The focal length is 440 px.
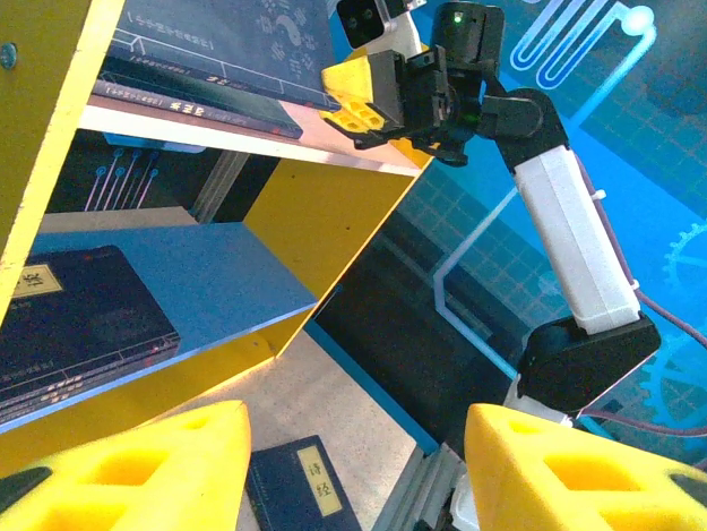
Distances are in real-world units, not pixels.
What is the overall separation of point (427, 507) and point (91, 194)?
77.6 centimetres

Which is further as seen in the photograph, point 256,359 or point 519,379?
point 256,359

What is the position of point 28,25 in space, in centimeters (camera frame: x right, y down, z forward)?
(-13.5, -10.0, 18.0)

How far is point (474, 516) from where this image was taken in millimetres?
497

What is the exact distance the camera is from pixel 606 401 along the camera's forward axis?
754 mm

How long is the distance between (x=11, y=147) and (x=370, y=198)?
501mm

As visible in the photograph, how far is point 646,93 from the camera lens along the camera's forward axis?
66.0 centimetres

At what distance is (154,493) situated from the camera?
5.7 centimetres

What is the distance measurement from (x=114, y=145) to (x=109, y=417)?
1.487ft

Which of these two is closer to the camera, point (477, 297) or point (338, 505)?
point (338, 505)

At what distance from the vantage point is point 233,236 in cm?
71.6

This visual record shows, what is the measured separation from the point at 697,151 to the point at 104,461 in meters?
0.821

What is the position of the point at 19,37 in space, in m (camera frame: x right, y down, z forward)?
(-0.142, -0.096, 0.184)

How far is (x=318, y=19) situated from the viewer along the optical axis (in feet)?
1.059

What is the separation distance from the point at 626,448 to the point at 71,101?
0.222m

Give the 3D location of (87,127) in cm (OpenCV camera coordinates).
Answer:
(-12.1, -6.3, 19.8)

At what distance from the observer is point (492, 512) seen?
0.077 m

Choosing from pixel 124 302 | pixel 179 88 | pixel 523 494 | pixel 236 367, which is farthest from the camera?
pixel 236 367

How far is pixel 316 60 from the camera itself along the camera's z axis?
316 millimetres

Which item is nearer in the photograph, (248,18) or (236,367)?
(248,18)

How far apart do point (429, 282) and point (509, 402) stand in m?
0.401

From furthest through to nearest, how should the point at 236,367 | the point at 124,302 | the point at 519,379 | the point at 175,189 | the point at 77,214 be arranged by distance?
1. the point at 175,189
2. the point at 77,214
3. the point at 236,367
4. the point at 519,379
5. the point at 124,302

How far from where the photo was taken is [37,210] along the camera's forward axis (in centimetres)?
20.8
